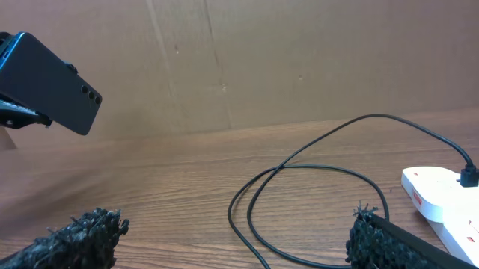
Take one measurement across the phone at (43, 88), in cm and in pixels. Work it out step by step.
True span ≈ 7.5 cm
Edges: (34, 110), (57, 58)
Span in the image = sqrt((57 - 34)^2 + (110 - 58)^2) = 57 px
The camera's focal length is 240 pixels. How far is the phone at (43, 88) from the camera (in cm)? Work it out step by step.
Depth = focal length * true span / span in the image = 240 * 7.5 / 57 = 31.6 cm
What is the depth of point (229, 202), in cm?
39.9
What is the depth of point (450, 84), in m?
0.517
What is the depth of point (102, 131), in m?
0.761
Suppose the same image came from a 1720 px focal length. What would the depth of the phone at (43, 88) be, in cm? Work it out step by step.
Depth = focal length * true span / span in the image = 1720 * 7.5 / 57 = 226.3 cm
